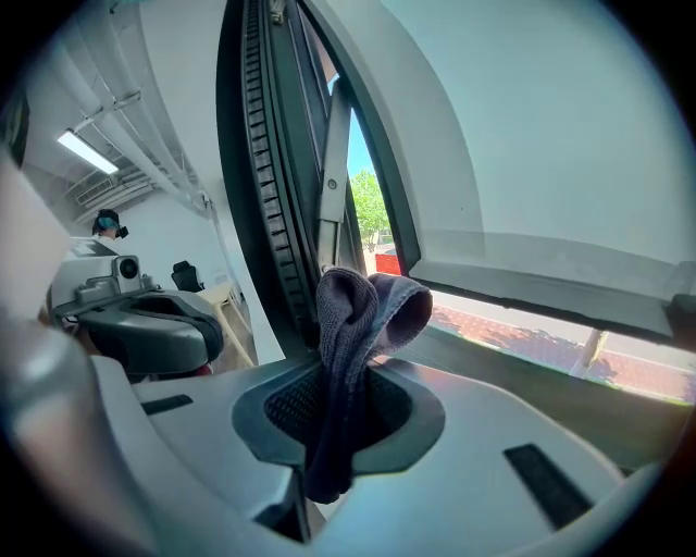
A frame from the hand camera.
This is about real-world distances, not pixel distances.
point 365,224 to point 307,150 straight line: 120mm
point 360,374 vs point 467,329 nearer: Point 360,374
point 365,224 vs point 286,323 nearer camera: Point 286,323
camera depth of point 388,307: 95mm
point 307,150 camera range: 151mm
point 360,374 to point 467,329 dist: 157mm
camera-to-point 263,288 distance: 160mm
